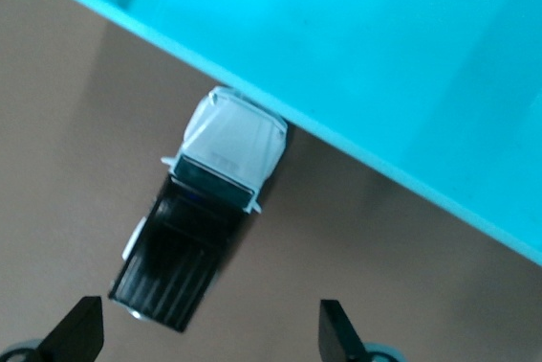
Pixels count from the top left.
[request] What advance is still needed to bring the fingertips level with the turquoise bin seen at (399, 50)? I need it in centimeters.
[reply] 6.3 centimeters
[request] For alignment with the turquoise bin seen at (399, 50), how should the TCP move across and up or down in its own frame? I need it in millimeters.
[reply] 104 millimeters right; 124 millimeters up
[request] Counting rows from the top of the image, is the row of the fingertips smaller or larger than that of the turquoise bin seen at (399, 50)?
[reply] larger
